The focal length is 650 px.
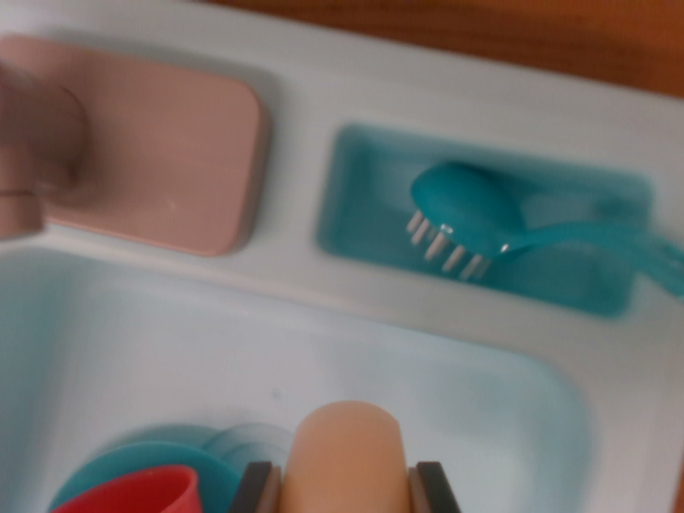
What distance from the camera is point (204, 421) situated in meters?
0.261

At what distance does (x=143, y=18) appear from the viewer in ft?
0.643

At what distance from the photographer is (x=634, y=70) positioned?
0.925 ft

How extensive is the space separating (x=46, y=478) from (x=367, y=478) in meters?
0.187

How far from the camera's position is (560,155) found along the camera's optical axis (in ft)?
0.623

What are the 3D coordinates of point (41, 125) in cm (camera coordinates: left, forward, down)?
(7.5, 16.2, -3.4)

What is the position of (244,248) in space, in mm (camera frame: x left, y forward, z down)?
(30, 194, -5)

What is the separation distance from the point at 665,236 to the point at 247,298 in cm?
15.1

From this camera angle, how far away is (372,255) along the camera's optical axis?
0.707 ft

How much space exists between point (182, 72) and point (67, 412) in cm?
15.3

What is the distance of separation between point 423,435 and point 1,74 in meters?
0.187

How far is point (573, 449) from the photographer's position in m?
0.207

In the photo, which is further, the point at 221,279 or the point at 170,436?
the point at 170,436

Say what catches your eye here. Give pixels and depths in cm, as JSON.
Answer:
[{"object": "red cup", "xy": [143, 495], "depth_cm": 24.0}, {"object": "teal brush", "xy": [470, 219], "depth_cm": 19.9}, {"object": "teal plate", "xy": [216, 484], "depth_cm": 24.2}, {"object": "teal tray", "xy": [364, 208], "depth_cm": 23.0}, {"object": "detergent", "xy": [347, 460], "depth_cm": 13.6}, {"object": "pale sink", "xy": [449, 395], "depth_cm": 25.4}]

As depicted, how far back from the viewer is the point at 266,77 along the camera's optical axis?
19.4 cm

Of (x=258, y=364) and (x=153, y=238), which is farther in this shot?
(x=258, y=364)

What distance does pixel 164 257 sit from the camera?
19.3 cm

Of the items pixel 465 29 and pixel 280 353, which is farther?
pixel 465 29
